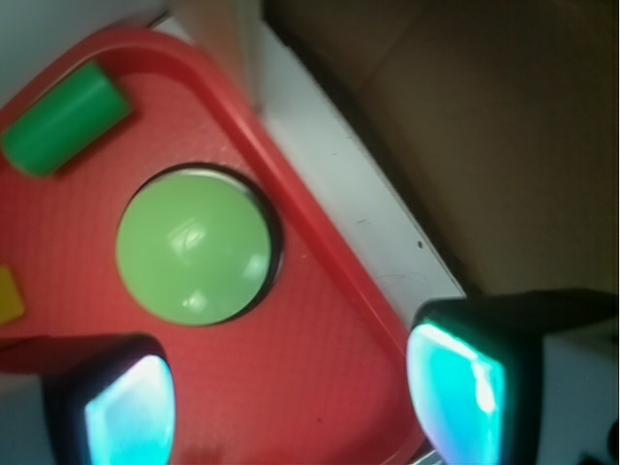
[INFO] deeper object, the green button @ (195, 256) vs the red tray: The red tray.
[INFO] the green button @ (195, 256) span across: 2.7 inches.
